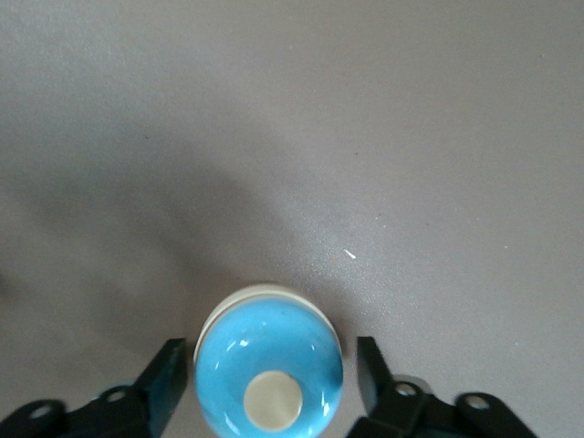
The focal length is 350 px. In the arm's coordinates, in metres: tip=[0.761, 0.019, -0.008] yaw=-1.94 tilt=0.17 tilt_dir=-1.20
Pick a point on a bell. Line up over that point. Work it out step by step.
Bell: at (268, 363)
Spot straight below the gripper: (270, 348)
Error right in the picture: about -0.003 m
Error up in the picture: about 0.008 m (measured parallel to the ground, though from here the point appears below the landing spot)
Picture right, in the arm's axes = (cos(yaw), sin(yaw)) = (cos(-1.94), sin(-1.94)) = (-0.361, -0.933)
Picture up, in the arm's axes = (-sin(yaw), cos(yaw)) = (0.933, -0.361)
Move = error right * picture right + error up * picture up = -0.003 * (-0.361, -0.933) + 0.008 * (0.933, -0.361) = (0.009, 0.000) m
Goal = tip + move = (0.761, 0.019) + (0.009, 0.000) = (0.770, 0.019) m
Length of the move = sqrt(0.009^2 + 0.000^2) = 0.009 m
Lined up to begin with (within 0.02 m)? 0.009 < 0.02, so yes
